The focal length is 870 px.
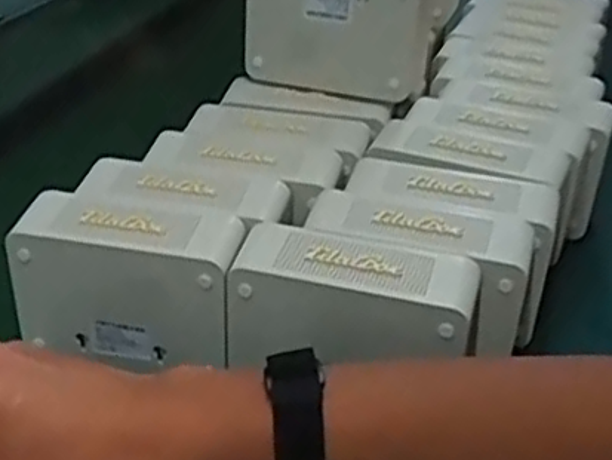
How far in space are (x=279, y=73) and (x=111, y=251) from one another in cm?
25.5

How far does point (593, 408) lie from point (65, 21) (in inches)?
45.20

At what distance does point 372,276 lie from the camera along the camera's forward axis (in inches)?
19.13

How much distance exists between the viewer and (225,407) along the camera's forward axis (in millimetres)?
373

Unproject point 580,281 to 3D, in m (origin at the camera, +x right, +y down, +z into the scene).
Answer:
(0.216, 0.041, 0.704)

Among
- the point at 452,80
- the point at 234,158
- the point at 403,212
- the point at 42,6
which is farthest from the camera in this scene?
the point at 42,6

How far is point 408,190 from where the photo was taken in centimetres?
57.2

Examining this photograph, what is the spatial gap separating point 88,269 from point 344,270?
0.156 meters

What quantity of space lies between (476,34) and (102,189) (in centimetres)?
43.5

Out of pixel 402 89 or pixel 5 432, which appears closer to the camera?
pixel 5 432

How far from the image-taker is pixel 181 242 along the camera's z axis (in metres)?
0.506

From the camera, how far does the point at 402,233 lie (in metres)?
0.525

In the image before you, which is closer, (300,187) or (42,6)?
(300,187)

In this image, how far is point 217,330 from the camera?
51.7cm

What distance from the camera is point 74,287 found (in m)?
0.525

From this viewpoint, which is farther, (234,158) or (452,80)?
(452,80)

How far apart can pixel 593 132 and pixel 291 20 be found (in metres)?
0.244

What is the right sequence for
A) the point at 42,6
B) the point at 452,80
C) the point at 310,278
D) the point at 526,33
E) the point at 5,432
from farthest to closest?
the point at 42,6, the point at 526,33, the point at 452,80, the point at 310,278, the point at 5,432

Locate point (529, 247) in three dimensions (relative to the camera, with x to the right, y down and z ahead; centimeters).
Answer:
(13.4, 1.1, 53.5)

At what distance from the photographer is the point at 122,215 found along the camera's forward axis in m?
0.527

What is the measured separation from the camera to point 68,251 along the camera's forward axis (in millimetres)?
512

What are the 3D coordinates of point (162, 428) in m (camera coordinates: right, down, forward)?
(-0.063, 0.086, 0.372)

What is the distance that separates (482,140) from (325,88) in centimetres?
13.3
